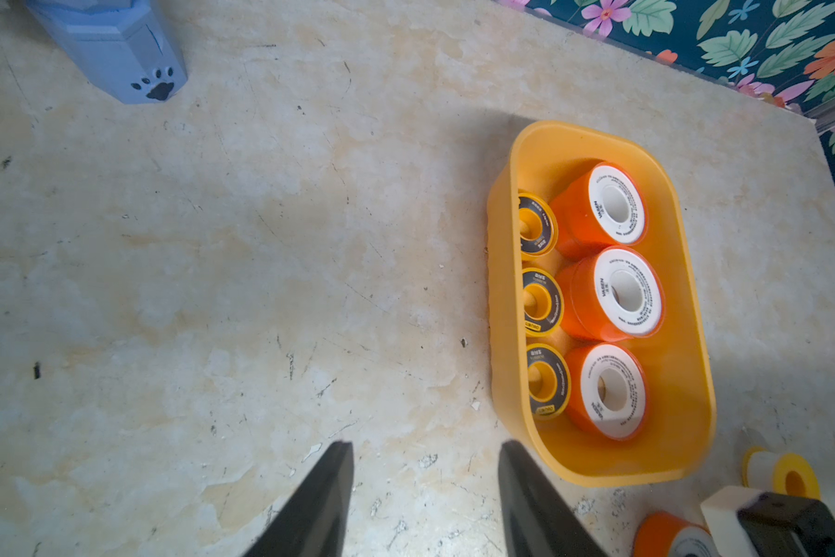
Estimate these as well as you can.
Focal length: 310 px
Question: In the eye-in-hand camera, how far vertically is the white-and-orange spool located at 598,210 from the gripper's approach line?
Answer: 0.8 inches up

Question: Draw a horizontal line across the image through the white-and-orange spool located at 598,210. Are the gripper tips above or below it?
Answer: Below

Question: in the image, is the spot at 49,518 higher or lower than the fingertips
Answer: Lower

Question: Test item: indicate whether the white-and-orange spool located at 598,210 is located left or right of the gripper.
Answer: Right

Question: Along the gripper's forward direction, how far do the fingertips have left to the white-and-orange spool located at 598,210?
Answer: 7.7 inches

